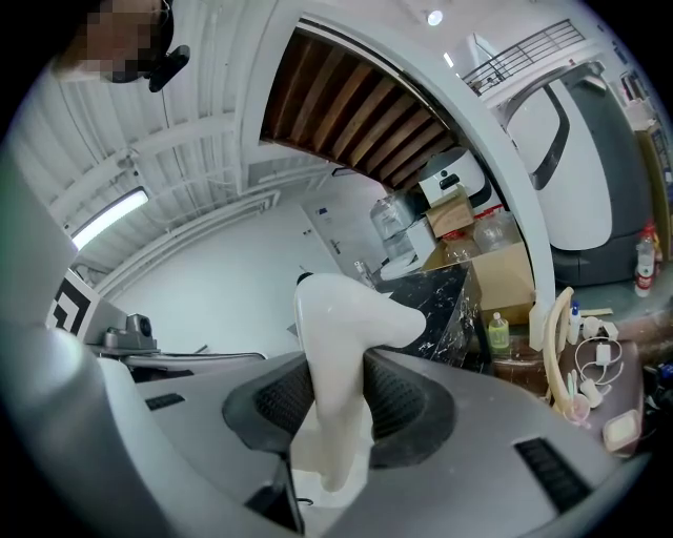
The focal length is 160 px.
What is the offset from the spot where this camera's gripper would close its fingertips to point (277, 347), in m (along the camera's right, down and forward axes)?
(-0.972, 1.139, 2.140)

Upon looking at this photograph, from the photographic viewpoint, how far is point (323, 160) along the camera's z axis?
2592 mm

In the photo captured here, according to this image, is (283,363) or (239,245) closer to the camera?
(283,363)

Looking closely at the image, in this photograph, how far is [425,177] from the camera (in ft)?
3.79

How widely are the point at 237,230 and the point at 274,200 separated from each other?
822 millimetres

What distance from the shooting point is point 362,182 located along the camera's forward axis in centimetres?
396.9

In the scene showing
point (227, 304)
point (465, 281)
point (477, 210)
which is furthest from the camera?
point (227, 304)

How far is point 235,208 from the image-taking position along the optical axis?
6.646ft

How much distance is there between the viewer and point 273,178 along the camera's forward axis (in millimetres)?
2076

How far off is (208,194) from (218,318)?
71.74 inches

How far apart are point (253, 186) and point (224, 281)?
1.48 m

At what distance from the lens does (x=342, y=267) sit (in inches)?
124.36

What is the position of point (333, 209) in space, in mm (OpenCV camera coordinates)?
(-136, -1344, 3362)

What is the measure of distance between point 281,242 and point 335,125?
1945 mm

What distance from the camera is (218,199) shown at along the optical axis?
2.01m

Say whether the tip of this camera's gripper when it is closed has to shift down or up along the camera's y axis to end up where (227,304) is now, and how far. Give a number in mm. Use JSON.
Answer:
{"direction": "down", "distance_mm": 443}

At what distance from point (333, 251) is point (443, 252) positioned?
7.414ft

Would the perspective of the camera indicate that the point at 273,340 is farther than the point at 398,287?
Yes

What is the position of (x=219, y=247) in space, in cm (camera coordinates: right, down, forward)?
(-189.9, -36.7, 214.3)

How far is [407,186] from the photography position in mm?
2364

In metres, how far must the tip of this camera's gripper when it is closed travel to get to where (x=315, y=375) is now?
0.03

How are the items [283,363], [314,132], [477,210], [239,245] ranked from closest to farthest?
[283,363] < [477,210] < [314,132] < [239,245]

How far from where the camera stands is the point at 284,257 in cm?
263.4

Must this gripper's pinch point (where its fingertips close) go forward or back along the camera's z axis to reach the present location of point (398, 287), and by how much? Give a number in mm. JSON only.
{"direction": "forward", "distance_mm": 560}

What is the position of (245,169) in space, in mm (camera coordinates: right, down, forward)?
(-1182, -1268, 1626)

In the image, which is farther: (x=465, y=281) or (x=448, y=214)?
(x=448, y=214)

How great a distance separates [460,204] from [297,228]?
8.433ft
